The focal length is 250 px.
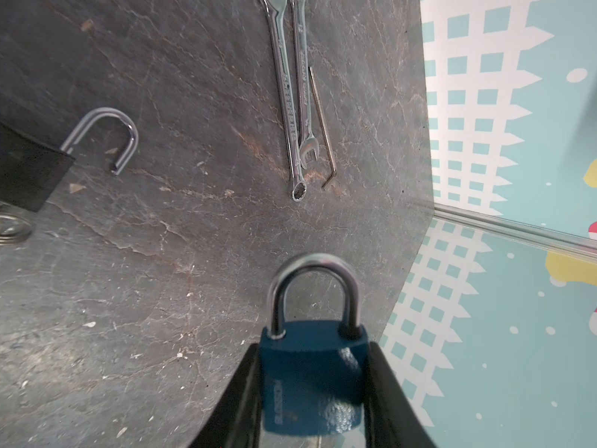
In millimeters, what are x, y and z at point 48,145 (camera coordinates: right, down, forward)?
(-109, -32, 114)

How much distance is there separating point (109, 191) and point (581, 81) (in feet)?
1.921

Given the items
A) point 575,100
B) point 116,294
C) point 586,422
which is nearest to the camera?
point 116,294

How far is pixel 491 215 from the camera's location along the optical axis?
657mm

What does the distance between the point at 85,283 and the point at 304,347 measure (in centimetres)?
13.8

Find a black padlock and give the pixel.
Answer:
[5,162]

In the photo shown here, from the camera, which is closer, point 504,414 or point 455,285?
point 504,414

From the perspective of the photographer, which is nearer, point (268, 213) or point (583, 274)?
point (268, 213)

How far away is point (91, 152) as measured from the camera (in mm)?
134

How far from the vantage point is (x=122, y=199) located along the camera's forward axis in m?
0.149

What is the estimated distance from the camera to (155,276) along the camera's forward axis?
17.5cm

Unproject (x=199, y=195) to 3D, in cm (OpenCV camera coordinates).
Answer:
(-7.0, -1.9, 18.1)

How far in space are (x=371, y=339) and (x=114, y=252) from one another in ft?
1.802

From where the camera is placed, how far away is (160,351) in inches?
7.61

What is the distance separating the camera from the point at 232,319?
23.8cm

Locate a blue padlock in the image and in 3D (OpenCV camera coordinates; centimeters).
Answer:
(307, 391), at (0.3, 5.2, 8.6)

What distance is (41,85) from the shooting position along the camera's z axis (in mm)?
115

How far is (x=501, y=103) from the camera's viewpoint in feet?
1.395

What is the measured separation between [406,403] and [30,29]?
0.191 m

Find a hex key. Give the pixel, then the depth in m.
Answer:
(323, 124), 0.253 m
